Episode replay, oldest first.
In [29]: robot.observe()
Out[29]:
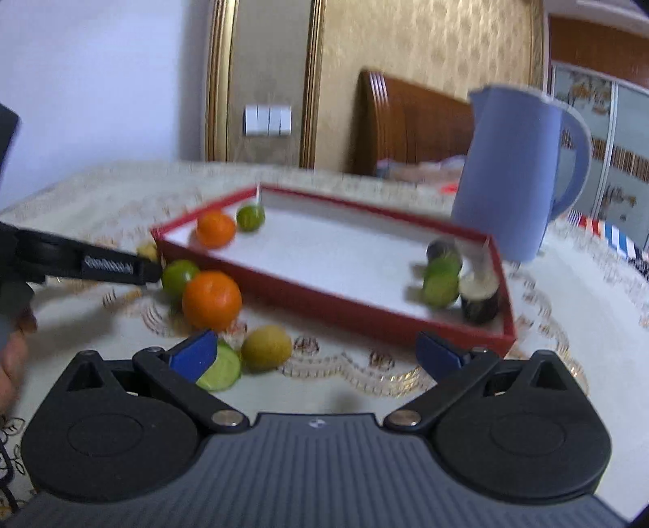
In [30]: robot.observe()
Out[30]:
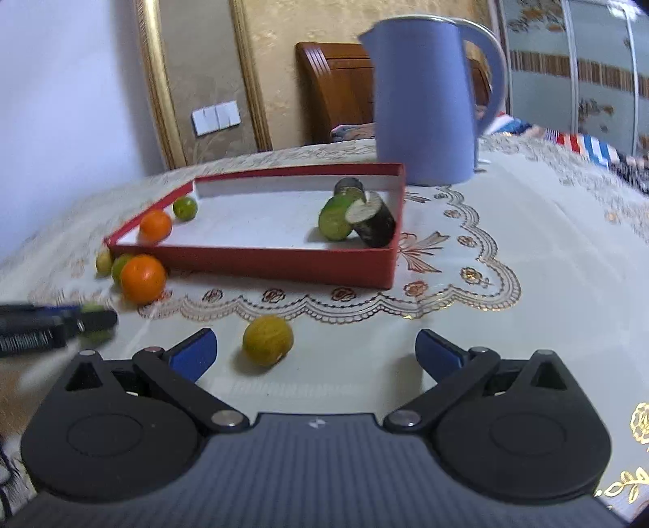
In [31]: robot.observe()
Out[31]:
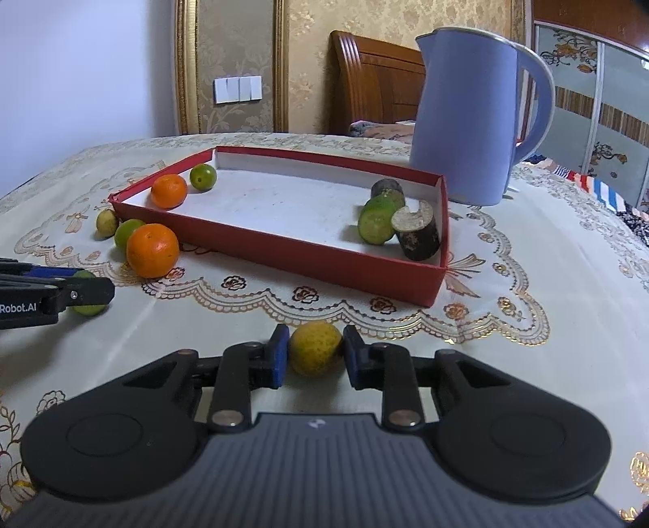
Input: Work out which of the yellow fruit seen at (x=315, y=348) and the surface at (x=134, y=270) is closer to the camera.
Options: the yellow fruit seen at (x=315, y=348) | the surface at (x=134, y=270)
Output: the yellow fruit seen at (x=315, y=348)
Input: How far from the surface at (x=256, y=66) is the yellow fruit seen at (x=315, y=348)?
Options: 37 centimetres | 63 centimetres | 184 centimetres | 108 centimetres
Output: 108 centimetres
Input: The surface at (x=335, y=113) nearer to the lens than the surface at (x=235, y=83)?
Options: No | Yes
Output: No
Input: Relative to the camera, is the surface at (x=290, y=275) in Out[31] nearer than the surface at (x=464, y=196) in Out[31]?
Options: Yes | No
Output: Yes
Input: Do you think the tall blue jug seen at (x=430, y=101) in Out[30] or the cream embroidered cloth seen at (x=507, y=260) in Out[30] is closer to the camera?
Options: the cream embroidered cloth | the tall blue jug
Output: the cream embroidered cloth
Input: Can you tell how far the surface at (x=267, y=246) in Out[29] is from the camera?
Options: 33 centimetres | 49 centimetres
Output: 33 centimetres
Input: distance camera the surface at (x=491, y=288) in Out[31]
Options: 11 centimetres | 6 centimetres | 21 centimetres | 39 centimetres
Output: 21 centimetres
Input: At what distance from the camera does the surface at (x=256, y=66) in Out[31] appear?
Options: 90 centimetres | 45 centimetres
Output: 90 centimetres
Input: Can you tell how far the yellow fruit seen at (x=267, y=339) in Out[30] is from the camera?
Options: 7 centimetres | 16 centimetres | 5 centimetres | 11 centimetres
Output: 16 centimetres
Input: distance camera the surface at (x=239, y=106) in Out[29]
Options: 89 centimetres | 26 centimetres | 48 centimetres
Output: 89 centimetres
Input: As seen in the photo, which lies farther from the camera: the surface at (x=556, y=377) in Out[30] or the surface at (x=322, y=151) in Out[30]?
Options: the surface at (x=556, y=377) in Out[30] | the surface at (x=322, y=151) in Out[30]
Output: the surface at (x=322, y=151) in Out[30]
